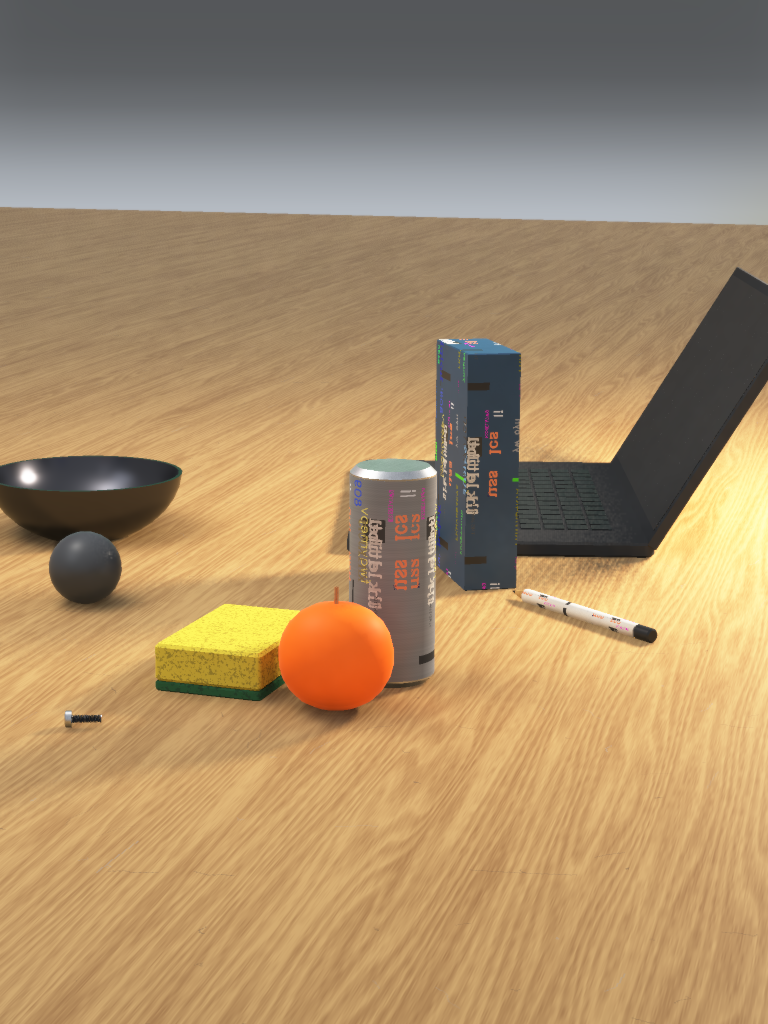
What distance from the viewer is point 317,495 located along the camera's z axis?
182.8 cm

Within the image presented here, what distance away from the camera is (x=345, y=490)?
185.2cm

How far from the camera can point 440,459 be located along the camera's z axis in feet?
5.033

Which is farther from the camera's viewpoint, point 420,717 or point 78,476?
point 78,476

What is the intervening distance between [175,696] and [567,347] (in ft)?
5.787

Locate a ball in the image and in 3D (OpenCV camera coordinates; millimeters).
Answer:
(85, 567), at (-207, 38, 1409)

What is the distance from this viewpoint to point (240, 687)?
121.2cm

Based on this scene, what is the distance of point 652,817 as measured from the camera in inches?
40.23

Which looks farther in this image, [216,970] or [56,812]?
[56,812]

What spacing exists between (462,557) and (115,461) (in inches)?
15.05

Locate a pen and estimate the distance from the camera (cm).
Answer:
[588,615], 138.9 cm

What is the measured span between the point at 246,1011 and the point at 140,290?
9.709 feet

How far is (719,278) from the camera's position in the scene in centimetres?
401.2

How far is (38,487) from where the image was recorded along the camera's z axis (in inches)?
67.16

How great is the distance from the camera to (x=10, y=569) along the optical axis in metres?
1.537

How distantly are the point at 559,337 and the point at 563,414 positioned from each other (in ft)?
2.430

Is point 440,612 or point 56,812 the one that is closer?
point 56,812

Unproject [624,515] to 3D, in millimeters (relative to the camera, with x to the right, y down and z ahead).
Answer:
(200, 3, 1693)

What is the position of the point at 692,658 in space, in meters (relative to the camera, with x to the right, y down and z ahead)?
(0.199, 0.094, 1.310)
